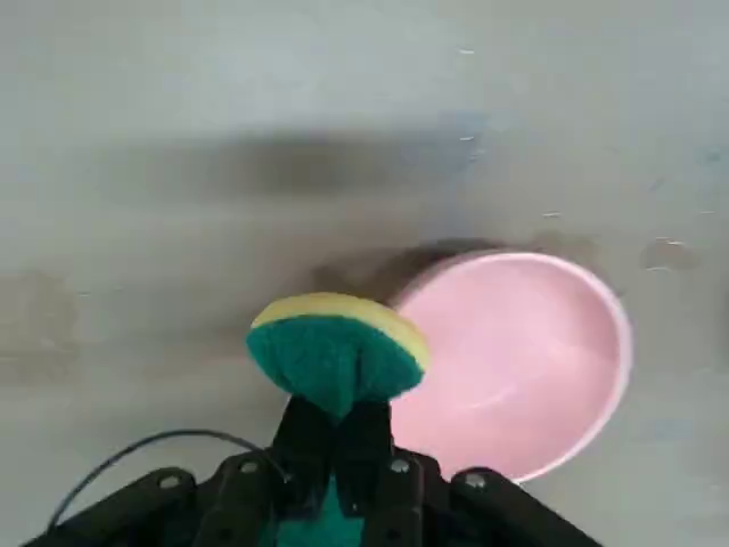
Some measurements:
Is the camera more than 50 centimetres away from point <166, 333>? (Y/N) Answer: N.
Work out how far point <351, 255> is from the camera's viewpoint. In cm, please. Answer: 24.5 centimetres or so.
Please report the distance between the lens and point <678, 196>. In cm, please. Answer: About 25.3 centimetres from the camera.
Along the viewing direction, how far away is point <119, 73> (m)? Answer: Approximately 0.203 metres.
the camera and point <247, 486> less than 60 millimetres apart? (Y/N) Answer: N.
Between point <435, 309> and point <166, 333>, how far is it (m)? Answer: Roughly 0.153 metres.
